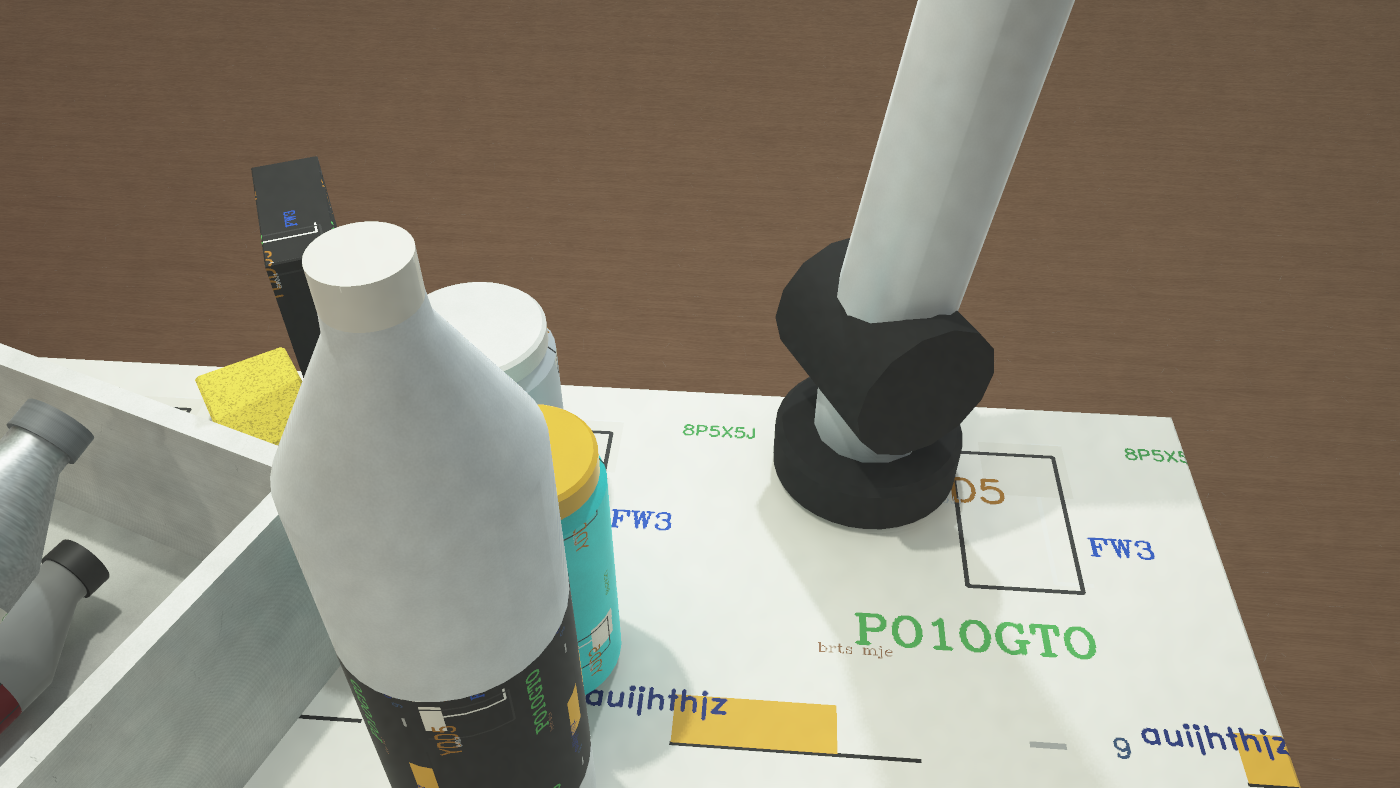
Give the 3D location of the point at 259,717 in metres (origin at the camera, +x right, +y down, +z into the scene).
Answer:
(-0.207, 0.152, 0.500)

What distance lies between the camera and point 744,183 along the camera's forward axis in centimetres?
201.7

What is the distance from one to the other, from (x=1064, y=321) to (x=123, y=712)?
155.3 centimetres

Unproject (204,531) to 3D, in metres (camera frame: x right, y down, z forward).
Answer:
(-0.266, 0.074, 0.571)

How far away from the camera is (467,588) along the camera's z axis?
32.9 centimetres

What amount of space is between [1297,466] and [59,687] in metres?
1.496

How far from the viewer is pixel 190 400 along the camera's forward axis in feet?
2.290

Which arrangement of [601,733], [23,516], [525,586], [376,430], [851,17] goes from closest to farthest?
[376,430] → [525,586] → [23,516] → [601,733] → [851,17]

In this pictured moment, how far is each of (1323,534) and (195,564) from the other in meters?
1.364

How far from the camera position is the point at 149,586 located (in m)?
0.585

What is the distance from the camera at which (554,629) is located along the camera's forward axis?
1.253 ft

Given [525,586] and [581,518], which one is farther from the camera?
[581,518]

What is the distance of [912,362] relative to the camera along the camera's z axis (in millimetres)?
537

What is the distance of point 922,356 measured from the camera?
537 millimetres

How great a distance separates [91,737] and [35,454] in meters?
0.119

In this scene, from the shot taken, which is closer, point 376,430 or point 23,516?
point 376,430

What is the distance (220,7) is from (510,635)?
2694 mm

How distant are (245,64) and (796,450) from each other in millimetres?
2193

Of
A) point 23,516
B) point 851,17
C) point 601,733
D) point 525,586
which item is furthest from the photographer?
point 851,17

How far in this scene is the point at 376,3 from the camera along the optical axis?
8.561 ft

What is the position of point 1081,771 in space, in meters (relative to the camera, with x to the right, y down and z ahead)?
(0.183, 0.181, 0.510)

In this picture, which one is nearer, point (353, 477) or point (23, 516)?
point (353, 477)

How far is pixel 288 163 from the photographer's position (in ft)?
1.872
